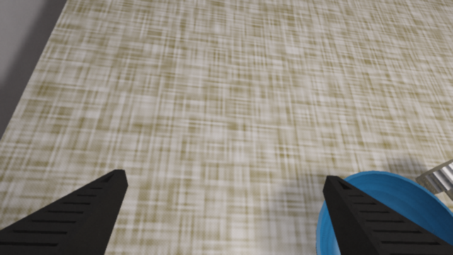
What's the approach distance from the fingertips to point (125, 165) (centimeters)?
10cm.
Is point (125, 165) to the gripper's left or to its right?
Left.
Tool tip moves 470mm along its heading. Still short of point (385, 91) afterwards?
No.
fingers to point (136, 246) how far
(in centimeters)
14cm.
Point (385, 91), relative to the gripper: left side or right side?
Right.
